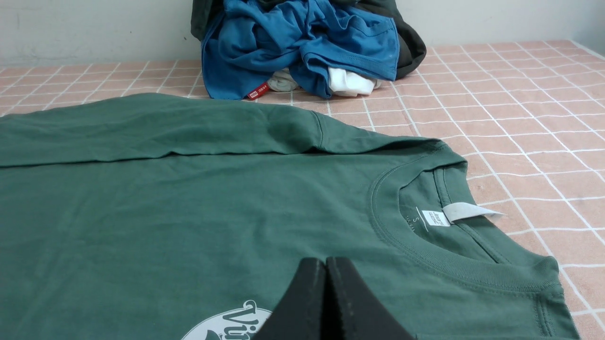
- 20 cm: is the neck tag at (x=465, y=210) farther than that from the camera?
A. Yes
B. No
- A. Yes
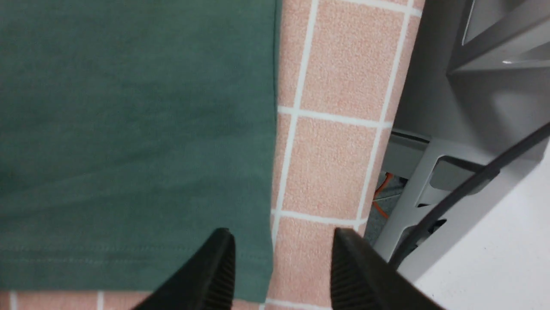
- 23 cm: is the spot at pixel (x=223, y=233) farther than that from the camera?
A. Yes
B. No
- B. No
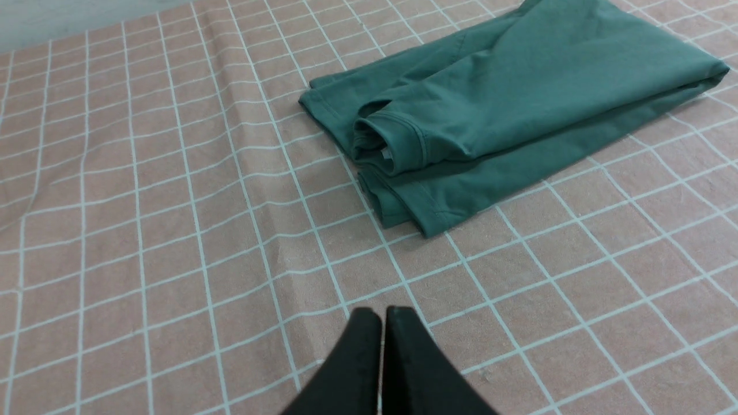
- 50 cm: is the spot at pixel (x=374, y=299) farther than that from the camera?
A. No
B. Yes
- A. No
